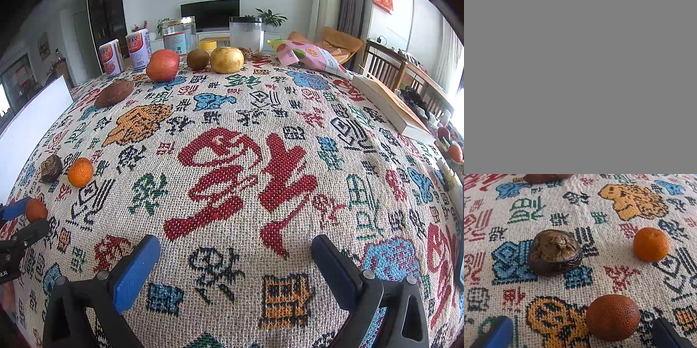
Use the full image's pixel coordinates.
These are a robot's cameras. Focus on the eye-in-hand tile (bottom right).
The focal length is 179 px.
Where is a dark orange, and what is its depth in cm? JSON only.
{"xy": [613, 317], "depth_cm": 9.2}
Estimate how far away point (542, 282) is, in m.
0.137
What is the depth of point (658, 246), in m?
0.135
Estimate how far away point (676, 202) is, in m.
0.220
